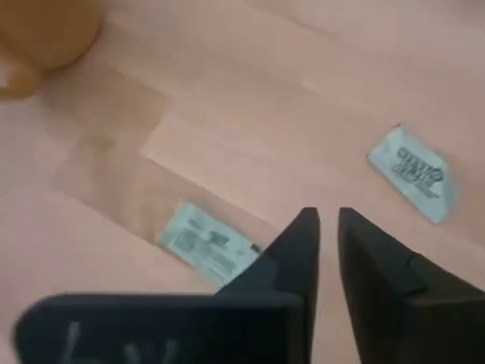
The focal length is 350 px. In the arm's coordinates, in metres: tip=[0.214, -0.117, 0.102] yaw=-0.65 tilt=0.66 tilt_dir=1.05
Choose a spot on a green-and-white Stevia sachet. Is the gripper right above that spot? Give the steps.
Green-and-white Stevia sachet: pixel (406, 162)
Going straight down, the gripper lands at: (326, 254)
Offset right in the picture ≈ 0.054 m
Offset up in the picture ≈ 0.059 m
Picture right, in the arm's axes = (cos(yaw), sin(yaw)) = (cos(-0.65), sin(-0.65)) = (0.796, -0.605)
Picture up, in the arm's axes = (-sin(yaw), cos(yaw)) = (0.605, 0.796)
Move = offset right × picture right + offset up × picture up = 0.054 × (0.796, -0.605) + 0.059 × (0.605, 0.796) = (0.079, 0.014) m
Target = tip + move = (0.214, -0.117) + (0.079, 0.014) = (0.293, -0.103) m
Distance to move = √(0.079² + 0.014²) = 0.080 m
Lined up (within 0.02 m)? 0.080 ≥ 0.02, so no
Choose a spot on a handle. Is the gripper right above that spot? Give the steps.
Handle: pixel (19, 79)
Going straight down, the gripper lands at: (326, 254)
Offset right in the picture ≈ -0.201 m
Offset up in the picture ≈ 0.110 m
Picture right, in the arm's axes = (cos(yaw), sin(yaw)) = (cos(-0.65), sin(-0.65)) = (0.796, -0.605)
Picture up, in the arm's axes = (-sin(yaw), cos(yaw)) = (0.605, 0.796)
Move = offset right × picture right + offset up × picture up = -0.201 × (0.796, -0.605) + 0.110 × (0.605, 0.796) = (-0.093, 0.209) m
Target = tip + move = (0.214, -0.117) + (-0.093, 0.209) = (0.121, 0.092) m
Distance to move = √((-0.093)² + 0.209²) = 0.229 m
Lined up (within 0.02 m)? 0.229 ≥ 0.02, so no
